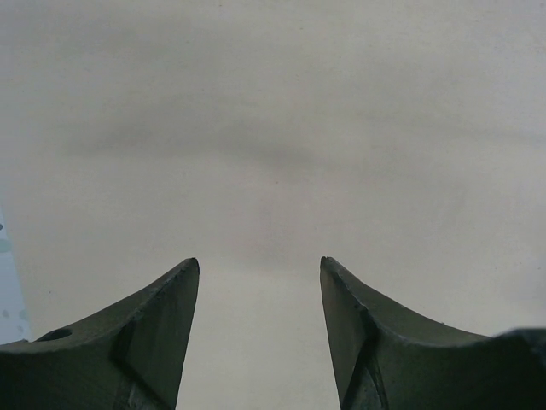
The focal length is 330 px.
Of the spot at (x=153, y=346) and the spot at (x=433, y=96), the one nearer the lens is the spot at (x=153, y=346).
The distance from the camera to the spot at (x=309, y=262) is 252 mm.
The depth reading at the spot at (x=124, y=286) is 259 mm.
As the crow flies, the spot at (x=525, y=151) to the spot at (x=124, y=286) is 305 mm.
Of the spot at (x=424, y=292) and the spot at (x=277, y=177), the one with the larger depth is the spot at (x=424, y=292).
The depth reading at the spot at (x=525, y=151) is 220 mm.
